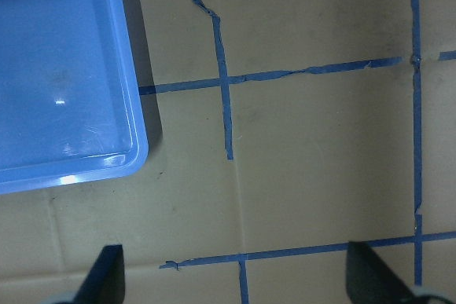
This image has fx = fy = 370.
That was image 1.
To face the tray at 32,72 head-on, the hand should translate 0.228 m to the left and 0.083 m up.
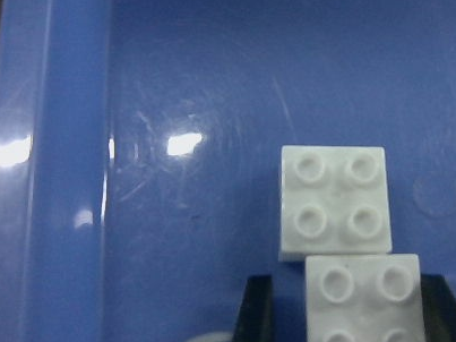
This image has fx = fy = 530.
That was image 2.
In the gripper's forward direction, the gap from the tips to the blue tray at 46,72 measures 0.005 m.
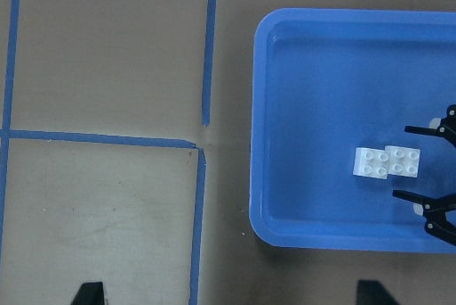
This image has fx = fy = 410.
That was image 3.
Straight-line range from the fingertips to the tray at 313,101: 0.365 m.
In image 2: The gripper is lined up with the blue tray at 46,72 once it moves 0.090 m to the left and 0.071 m up.
